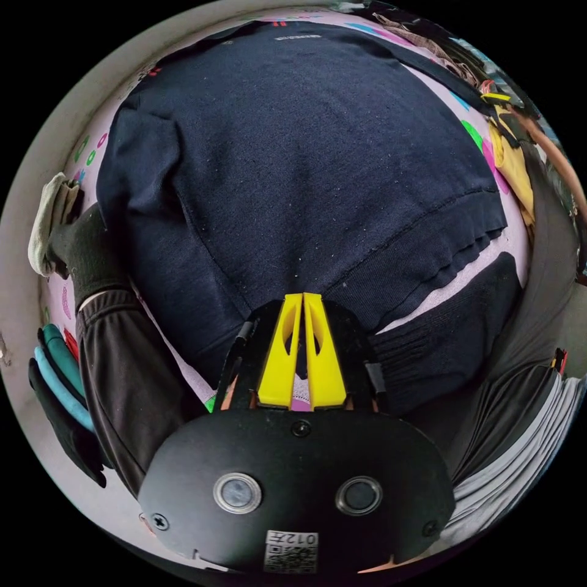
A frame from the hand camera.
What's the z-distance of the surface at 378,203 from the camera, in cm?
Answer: about 15.8 cm
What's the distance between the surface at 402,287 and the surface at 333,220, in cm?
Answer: about 10.5 cm
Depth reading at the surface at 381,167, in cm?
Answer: about 14.8 cm
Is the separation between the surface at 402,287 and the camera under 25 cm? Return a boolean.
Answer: true
